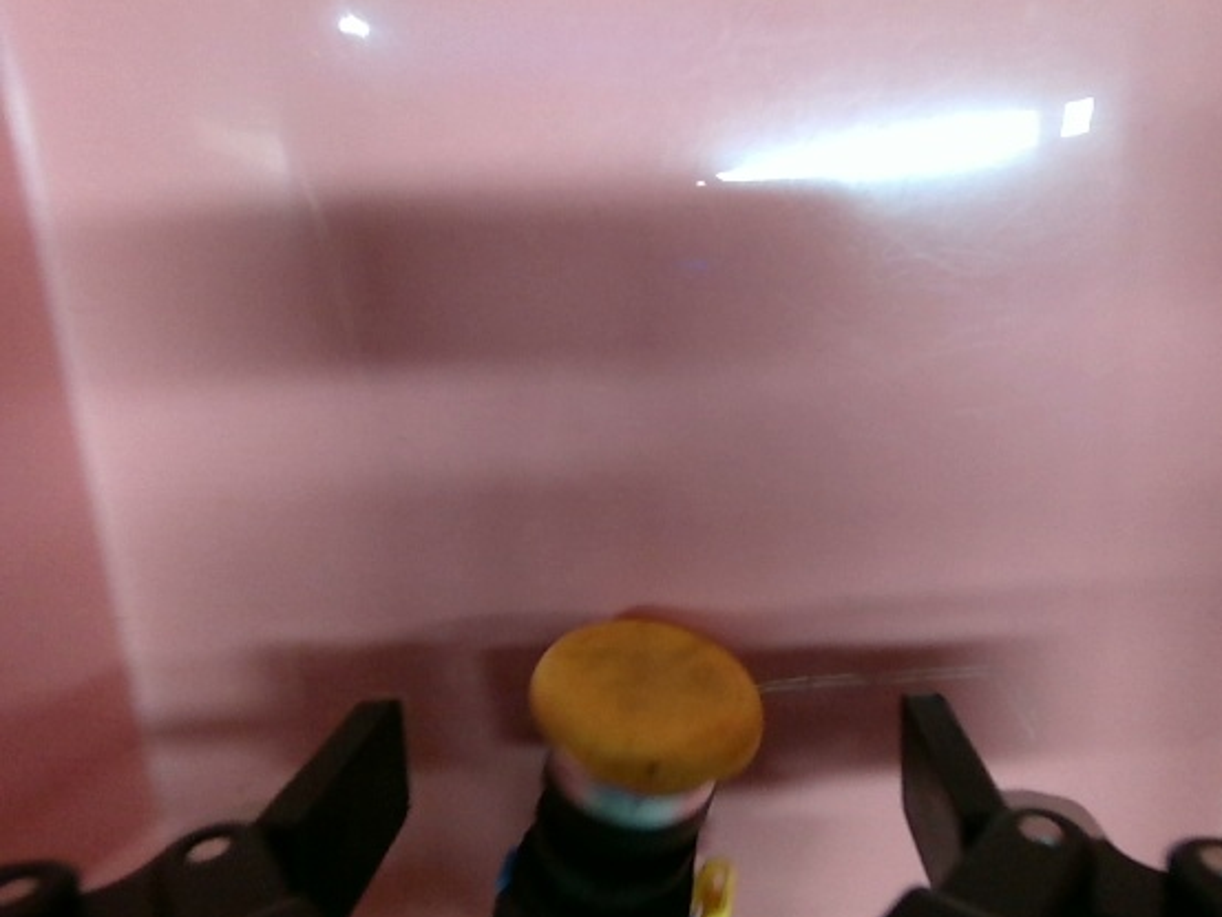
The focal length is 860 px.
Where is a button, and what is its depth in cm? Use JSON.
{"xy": [648, 708], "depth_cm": 14.8}
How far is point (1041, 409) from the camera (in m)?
0.151
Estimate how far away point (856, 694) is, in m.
0.166
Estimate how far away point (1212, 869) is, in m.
0.099
